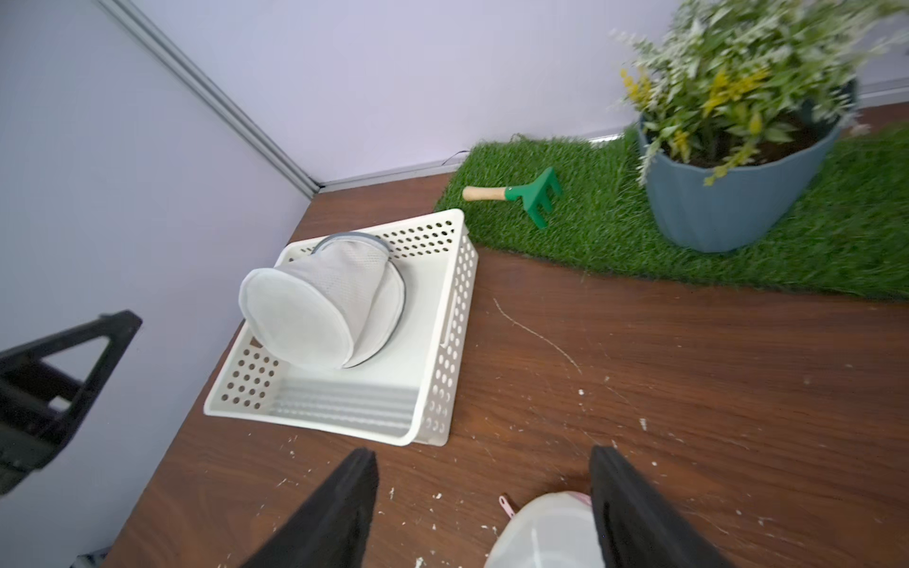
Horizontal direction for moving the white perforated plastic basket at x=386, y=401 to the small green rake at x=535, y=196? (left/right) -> Right
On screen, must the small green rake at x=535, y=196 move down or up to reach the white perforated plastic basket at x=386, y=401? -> Down
